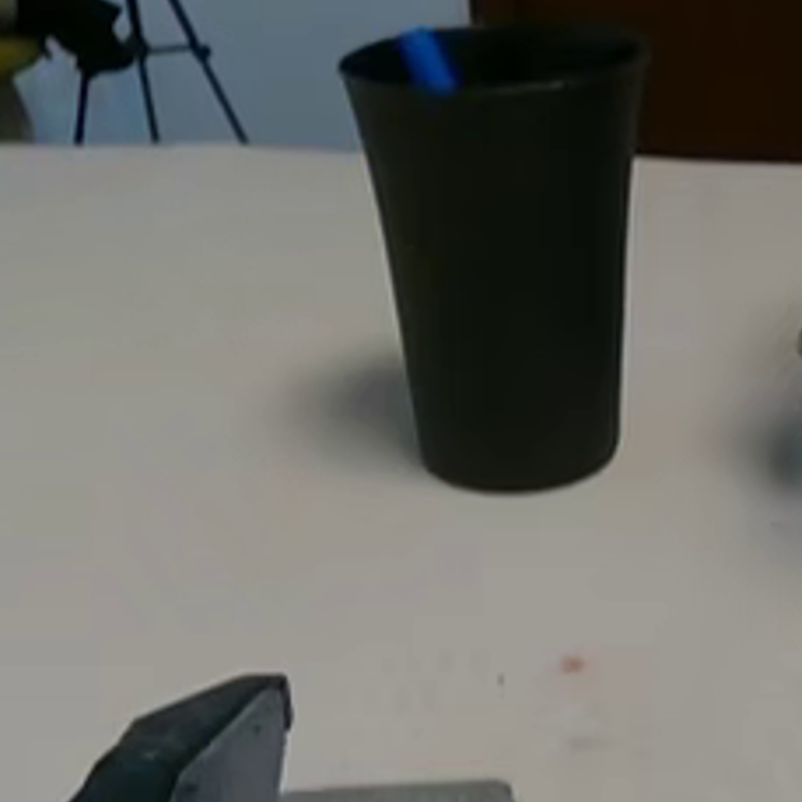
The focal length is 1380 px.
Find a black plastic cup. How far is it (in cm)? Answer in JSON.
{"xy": [502, 173], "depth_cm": 33.4}
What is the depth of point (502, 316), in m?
0.360
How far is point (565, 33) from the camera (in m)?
0.384
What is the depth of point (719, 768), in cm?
28.8
